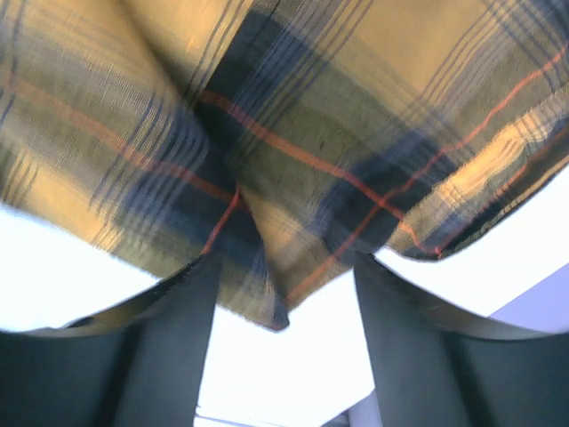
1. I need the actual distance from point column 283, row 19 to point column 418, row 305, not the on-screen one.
10.2 centimetres
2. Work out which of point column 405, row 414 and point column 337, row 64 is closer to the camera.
Point column 405, row 414
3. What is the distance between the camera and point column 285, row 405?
36.7 centimetres
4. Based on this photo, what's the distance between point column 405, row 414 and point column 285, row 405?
32.4 centimetres
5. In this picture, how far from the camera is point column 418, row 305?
8.5 centimetres
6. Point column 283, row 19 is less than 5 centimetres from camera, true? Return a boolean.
False
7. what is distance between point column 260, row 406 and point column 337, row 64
34.8 centimetres
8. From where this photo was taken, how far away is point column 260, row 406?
35.9 centimetres
